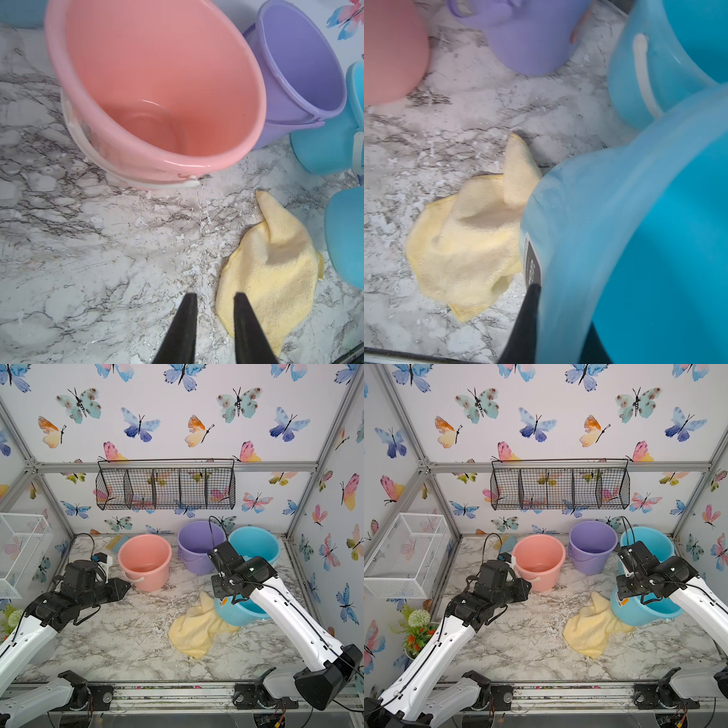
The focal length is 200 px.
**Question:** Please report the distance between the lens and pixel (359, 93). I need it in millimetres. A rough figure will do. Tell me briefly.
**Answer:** Estimated at 428 mm.

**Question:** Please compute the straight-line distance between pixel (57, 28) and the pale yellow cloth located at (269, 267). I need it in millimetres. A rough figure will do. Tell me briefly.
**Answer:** The distance is about 375 mm.

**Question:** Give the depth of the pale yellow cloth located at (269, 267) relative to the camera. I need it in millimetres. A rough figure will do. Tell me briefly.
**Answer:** 324 mm from the camera.

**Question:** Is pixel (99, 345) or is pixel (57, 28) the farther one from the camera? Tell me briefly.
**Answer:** It would be pixel (99, 345).

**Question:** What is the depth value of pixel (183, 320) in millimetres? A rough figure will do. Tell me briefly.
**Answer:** I'd say 77 mm.

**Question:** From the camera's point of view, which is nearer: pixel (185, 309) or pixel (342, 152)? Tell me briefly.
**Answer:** Closer: pixel (185, 309)

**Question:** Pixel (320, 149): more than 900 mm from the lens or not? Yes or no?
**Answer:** no

